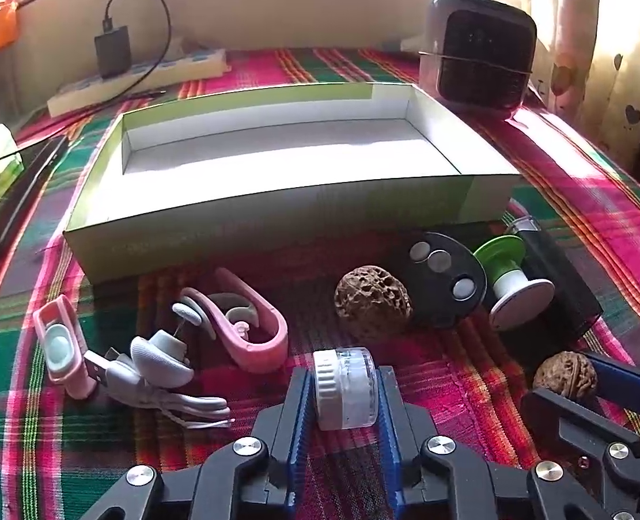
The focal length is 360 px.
pixel <344, 401> observed depth ... 4.0 in.
pixel <583, 90> observed depth ... 15.4 in.
pixel <316, 492> observed depth ... 3.9 in.
